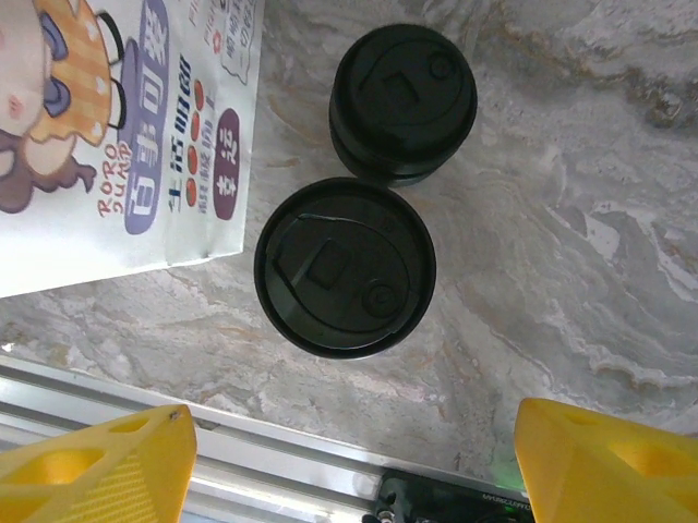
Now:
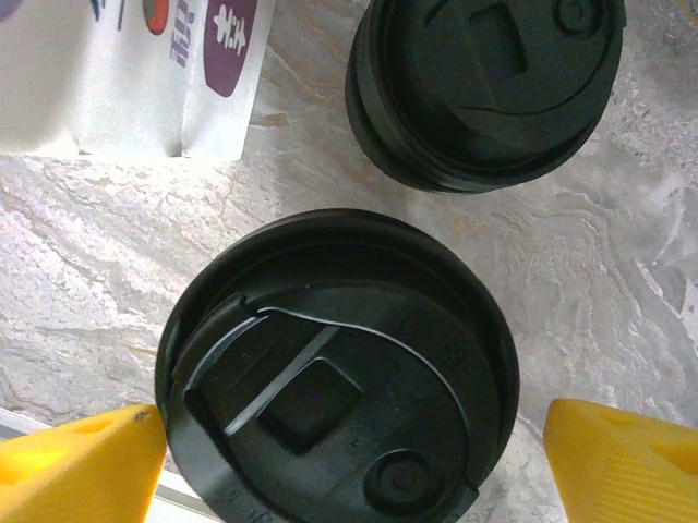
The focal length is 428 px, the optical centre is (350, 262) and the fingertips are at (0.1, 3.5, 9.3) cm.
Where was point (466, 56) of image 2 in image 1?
[385, 101]
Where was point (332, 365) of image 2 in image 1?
[335, 241]
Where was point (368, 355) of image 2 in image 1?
[350, 233]
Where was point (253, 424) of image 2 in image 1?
[304, 278]
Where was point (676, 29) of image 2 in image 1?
[524, 62]
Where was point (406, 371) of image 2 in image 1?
[368, 238]
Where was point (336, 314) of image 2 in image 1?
[332, 215]
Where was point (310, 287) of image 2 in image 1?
[319, 201]
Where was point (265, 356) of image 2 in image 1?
[305, 242]
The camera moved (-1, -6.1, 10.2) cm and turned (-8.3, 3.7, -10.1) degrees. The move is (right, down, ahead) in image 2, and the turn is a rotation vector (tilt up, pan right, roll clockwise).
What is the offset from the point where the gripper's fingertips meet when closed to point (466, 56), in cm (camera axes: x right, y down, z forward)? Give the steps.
Same point in image 1: (385, 101)
Lens distortion: small
Without the rotation = (385, 101) rotated by (8.3, -3.7, 10.1) degrees = (394, 34)
Shift in x = 394 - 466 = -72 px
Pixels from centre = 394 - 350 = 44 px
Depth = (focal length * move right - pixels from centre * move ahead) / shift = (428 * (-1) - 44 * 10.2) / (-72) = (-428 - 448.8) / (-72) = -876.8 / (-72) = 12.2 cm
Right of the camera = (x - centre x) * depth / focal length = (466 - 350) * 12.2 / 428 = 3.3 cm
Down from the camera = (y - centre y) * depth / focal length = (56 - 262) * 12.2 / 428 = -5.9 cm
Offset = (right, down, depth) - fingertips = (3.3, -5.9, 12.2) - (0.1, 3.5, 9.3) = (3.2, -9.4, 2.9) cm
Would closing now pinch that exact spot? no
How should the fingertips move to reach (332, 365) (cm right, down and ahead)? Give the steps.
Same point in image 1: (335, 241)
Lens distortion: small
Without the rotation = (335, 241) rotated by (8.3, -3.7, 10.1) degrees = (316, 173)
Shift in y = 173 - 365 = -192 px
Pixels from centre = 173 - 262 = -89 px
Depth = (focal length * move down - pixels from centre * move ahead) / shift = (428 * (-6.1) - (-89) * 10.2) / (-192) = (-2610.8 - (-907.8)) / (-192) = -1703 / (-192) = 8.9 cm
Right of the camera = (x - centre x) * depth / focal length = (332 - 350) * 8.9 / 428 = -0.4 cm
Down from the camera = (y - centre y) * depth / focal length = (365 - 262) * 8.9 / 428 = 2.1 cm
Offset = (right, down, depth) - fingertips = (-0.4, 2.1, 8.9) - (0.1, 3.5, 9.3) = (-0.5, -1.4, -0.4) cm
Would closing now pinch that exact spot? maybe
